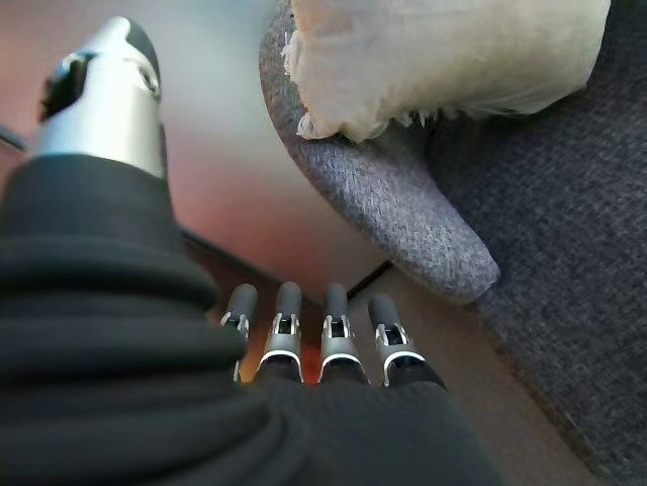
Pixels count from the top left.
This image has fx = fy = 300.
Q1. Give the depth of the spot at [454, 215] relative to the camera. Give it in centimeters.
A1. ~36.4 centimeters.

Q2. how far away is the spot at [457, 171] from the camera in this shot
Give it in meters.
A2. ~0.433 meters.

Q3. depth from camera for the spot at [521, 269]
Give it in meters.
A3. ~0.310 meters.

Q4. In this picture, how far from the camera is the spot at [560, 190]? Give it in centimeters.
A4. ~31.2 centimeters.

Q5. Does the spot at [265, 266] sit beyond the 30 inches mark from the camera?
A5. Yes.

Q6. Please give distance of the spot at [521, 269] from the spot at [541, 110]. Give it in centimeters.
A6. ~21.7 centimeters.

